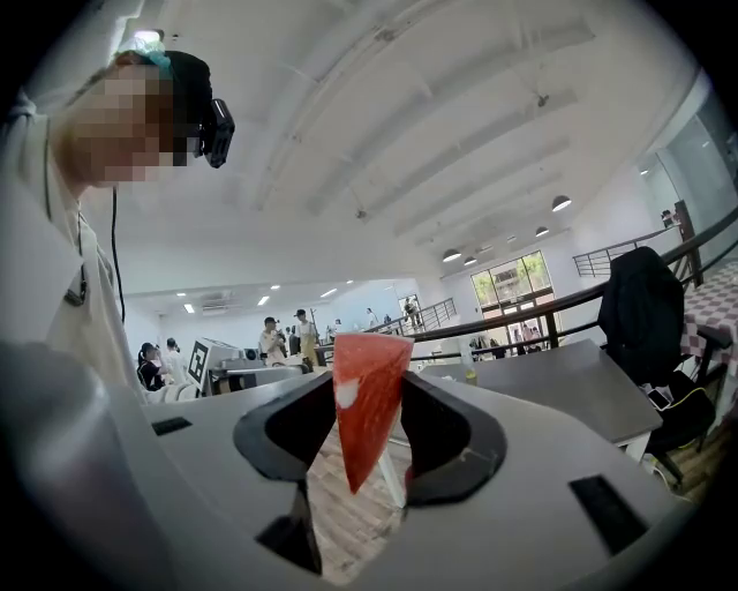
dist the surface at (404, 276) to the surface at (293, 164) (meters)? Use a full sentence.
The estimated distance from the surface at (293, 164) to the surface at (404, 276) is 4.35 meters.
does the surface at (246, 189) sit closer to the lens than the surface at (272, 245) does
Yes or no?
Yes.
Let me check the distance from the surface at (379, 165) to the surface at (272, 245). Give it in meters. Use a full sentence.
The estimated distance from the surface at (272, 245) to the surface at (379, 165) is 2.34 meters.
Need to know the nearer one: the surface at (293, 164) or the surface at (404, 276). Use a full sentence.
Weighing the surface at (293, 164) against the surface at (404, 276) for camera distance, the nearer is the surface at (293, 164).
For this image, determine the depth of the surface at (388, 155). Give it in meters. Use a full sentence.
The z-distance from the camera to the surface at (388, 155) is 2.53 meters.
The surface at (379, 165) and the surface at (483, 202): which of them is farther from the lens? Use a full sentence.
Of the surface at (379, 165) and the surface at (483, 202), the more distant from the viewpoint is the surface at (483, 202).
So how far is the surface at (483, 202) from the surface at (246, 189) (meters)? Use a full sentence.
The surface at (483, 202) and the surface at (246, 189) are 5.63 meters apart.
